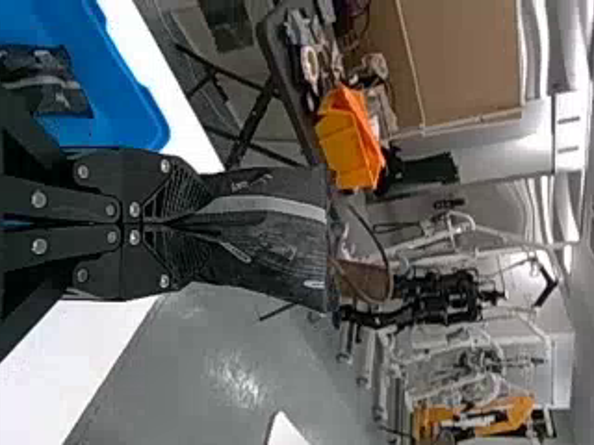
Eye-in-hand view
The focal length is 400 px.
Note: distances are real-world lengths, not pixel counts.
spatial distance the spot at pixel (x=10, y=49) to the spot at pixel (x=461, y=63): 3.35m.
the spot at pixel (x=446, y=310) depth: 3.03m.
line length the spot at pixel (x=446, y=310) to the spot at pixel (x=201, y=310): 1.94m.
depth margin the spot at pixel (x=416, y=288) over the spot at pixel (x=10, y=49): 2.58m.
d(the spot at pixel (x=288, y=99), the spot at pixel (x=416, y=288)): 2.21m.
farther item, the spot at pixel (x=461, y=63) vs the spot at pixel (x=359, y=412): The spot at pixel (x=359, y=412).
